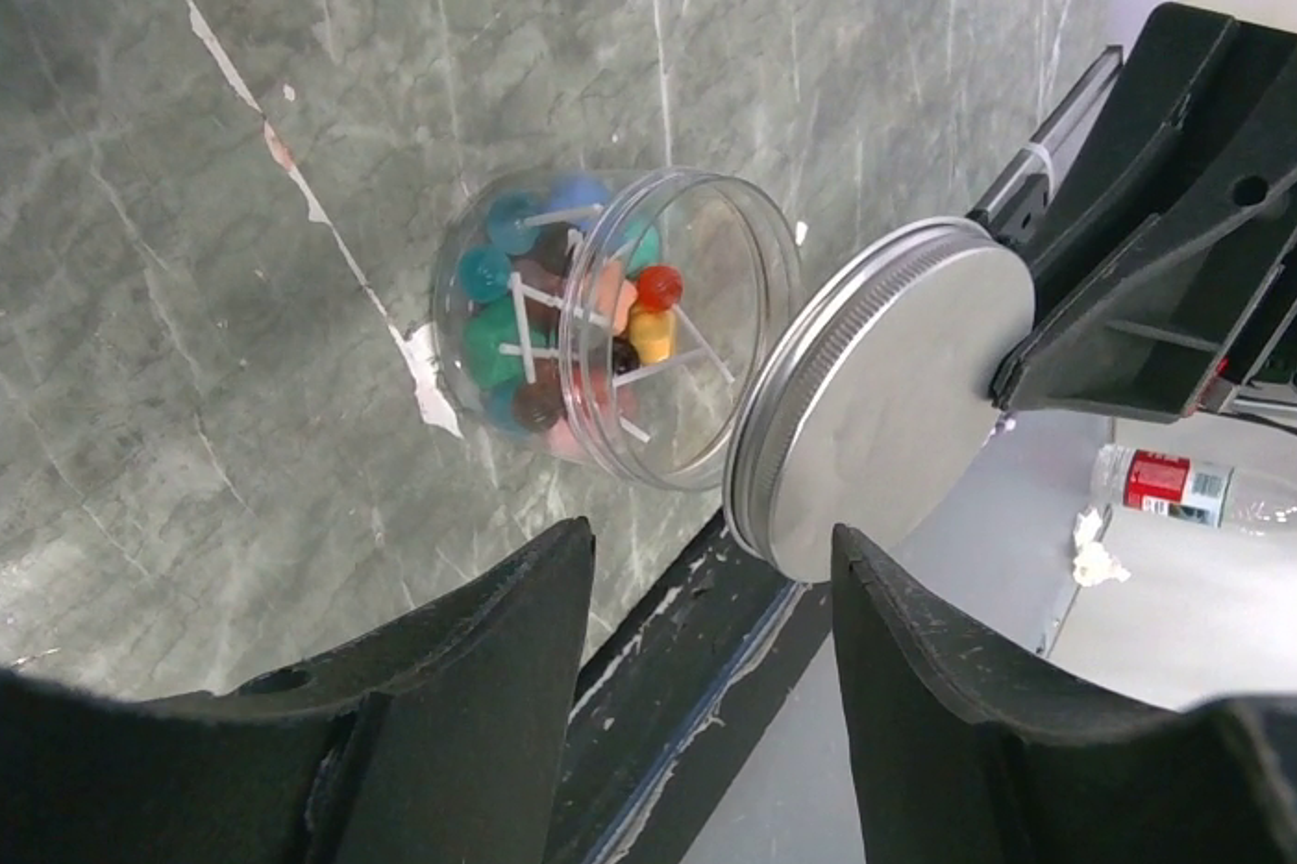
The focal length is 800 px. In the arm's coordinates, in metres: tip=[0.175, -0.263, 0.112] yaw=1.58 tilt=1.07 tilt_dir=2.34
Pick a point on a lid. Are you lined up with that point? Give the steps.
Lid: at (866, 411)
Where the gripper would land if lowered vertically: (405, 456)
Offset right in the picture ≈ 0.025 m
Offset up in the picture ≈ 0.023 m
Picture right, in the arm's axes = (cos(yaw), sin(yaw)) = (cos(1.58), sin(1.58)) = (-0.009, 1.000)
Picture up, in the arm's axes = (-sin(yaw), cos(yaw)) = (-1.000, -0.009)
Move = offset right * picture right + offset up * picture up = 0.025 * (-0.009, 1.000) + 0.023 * (-1.000, -0.009) = (-0.023, 0.025) m
New position = tip + move = (0.175, -0.263) + (-0.023, 0.025) = (0.152, -0.238) m
Length of the move = sqrt((-0.023)^2 + 0.025^2) = 0.034 m
Lined up (within 0.02 m)? 0.034 >= 0.02, so no
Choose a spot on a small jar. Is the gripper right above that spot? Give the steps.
Small jar: at (615, 276)
Where the gripper would land if lowered vertically: (405, 456)
Offset right in the picture ≈ 0.044 m
Offset up in the picture ≈ 0.046 m
Picture right, in the arm's axes = (cos(yaw), sin(yaw)) = (cos(1.58), sin(1.58)) = (-0.009, 1.000)
Picture up, in the arm's axes = (-sin(yaw), cos(yaw)) = (-1.000, -0.009)
Move = offset right * picture right + offset up * picture up = 0.044 * (-0.009, 1.000) + 0.046 * (-1.000, -0.009) = (-0.046, 0.044) m
New position = tip + move = (0.175, -0.263) + (-0.046, 0.044) = (0.129, -0.219) m
Length of the move = sqrt((-0.046)^2 + 0.044^2) = 0.064 m
Lined up (within 0.02 m)? 0.064 >= 0.02, so no
